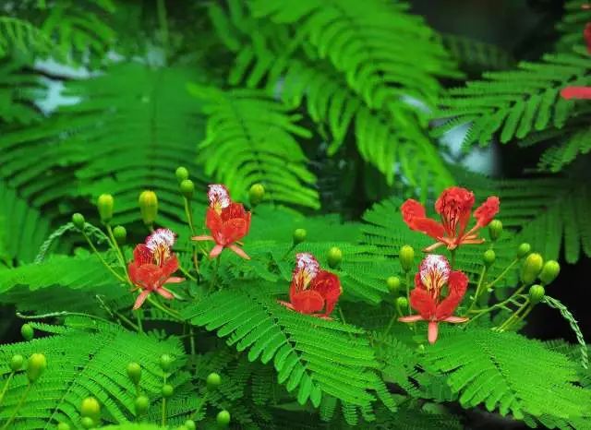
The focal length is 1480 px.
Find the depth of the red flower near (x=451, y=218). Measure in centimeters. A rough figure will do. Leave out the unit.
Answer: 135
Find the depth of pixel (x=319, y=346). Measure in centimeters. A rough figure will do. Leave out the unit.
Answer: 124
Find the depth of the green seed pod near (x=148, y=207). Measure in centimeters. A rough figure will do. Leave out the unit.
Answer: 132
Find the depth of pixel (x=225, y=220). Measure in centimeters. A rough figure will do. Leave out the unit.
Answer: 132
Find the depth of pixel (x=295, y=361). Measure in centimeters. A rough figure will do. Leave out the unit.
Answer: 123
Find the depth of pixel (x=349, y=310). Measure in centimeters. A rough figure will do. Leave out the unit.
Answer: 139
